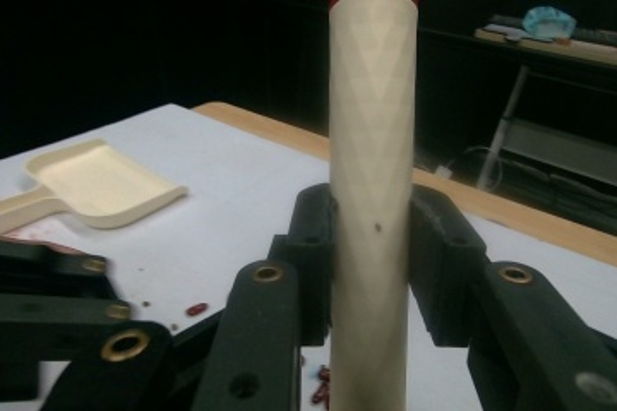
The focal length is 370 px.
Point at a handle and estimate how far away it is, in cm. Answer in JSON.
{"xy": [14, 211], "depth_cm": 34.8}
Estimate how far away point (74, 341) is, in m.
0.109
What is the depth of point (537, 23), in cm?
113.3
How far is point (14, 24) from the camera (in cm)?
78.3
